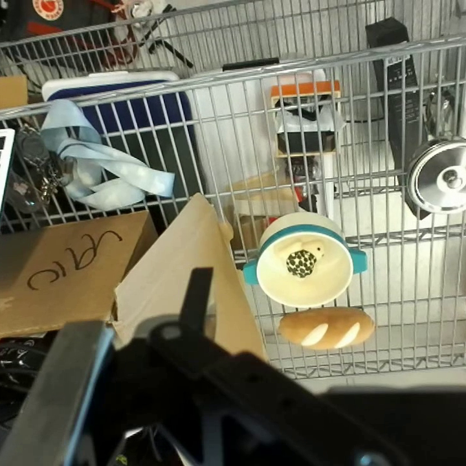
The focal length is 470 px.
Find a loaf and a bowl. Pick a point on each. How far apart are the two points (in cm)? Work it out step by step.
Loaf: at (326, 327), depth ≈ 74.6 cm
Bowl: at (303, 293), depth ≈ 68.7 cm
Gap across the image ≈ 7.3 cm
Depth gap = 74.6 - 68.7 = 5.9 cm
Distance = √(gap across the image² + depth gap²) = √(7.3² + 5.9²) = 9.4 cm
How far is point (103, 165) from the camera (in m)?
0.59
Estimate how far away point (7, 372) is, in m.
0.50
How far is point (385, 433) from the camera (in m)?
0.08
